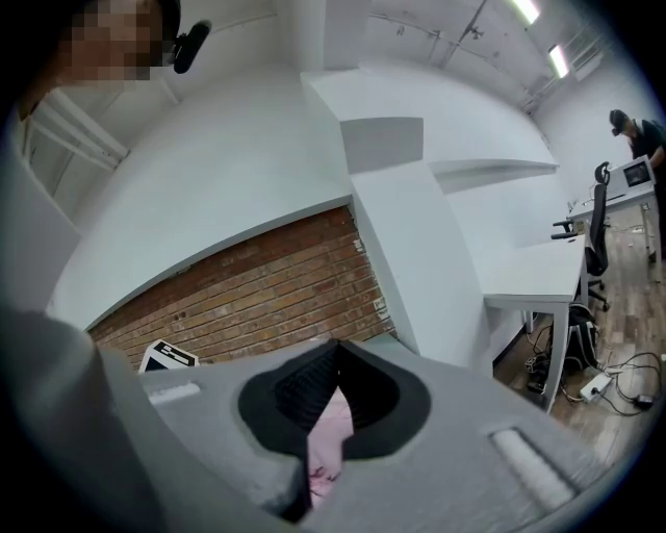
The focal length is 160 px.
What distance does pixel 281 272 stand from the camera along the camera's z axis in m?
0.722

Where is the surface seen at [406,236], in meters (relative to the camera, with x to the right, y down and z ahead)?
(0.273, -0.101, 0.586)

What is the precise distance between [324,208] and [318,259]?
23.9cm

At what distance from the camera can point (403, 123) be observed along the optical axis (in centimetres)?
50.3

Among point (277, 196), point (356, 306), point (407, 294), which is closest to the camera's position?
point (407, 294)

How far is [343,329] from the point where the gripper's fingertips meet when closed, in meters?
0.665

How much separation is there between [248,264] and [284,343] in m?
0.416

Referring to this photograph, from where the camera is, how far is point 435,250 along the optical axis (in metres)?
0.587

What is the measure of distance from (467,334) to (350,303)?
1.875 feet

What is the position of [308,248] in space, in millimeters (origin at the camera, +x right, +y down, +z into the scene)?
(-135, -68, 745)

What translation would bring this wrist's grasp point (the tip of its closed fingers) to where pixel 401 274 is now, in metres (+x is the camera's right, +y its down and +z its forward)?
(0.249, -0.008, 0.462)

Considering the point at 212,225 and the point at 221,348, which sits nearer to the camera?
the point at 212,225

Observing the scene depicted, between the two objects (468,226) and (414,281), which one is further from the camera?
(468,226)

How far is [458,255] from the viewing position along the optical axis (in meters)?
0.592

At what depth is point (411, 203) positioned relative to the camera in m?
0.604

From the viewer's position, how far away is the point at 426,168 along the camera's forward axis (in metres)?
0.635

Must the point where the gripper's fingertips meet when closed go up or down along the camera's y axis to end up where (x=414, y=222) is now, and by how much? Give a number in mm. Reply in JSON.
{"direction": "up", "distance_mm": 217}

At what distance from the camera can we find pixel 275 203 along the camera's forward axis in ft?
2.031

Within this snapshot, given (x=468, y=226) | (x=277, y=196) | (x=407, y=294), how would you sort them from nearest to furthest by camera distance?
(x=407, y=294)
(x=277, y=196)
(x=468, y=226)

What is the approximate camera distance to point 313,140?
673 mm

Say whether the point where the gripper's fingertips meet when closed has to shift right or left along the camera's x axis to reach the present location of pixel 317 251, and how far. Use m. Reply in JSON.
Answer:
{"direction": "left", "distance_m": 0.083}

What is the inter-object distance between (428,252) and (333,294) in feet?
1.485

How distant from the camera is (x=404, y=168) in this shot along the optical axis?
62.5cm

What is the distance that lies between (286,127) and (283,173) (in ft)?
1.062

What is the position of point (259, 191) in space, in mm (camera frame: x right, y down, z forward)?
(-340, -315, 620)

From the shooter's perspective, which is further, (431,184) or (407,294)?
(431,184)

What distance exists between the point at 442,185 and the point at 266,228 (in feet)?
3.485
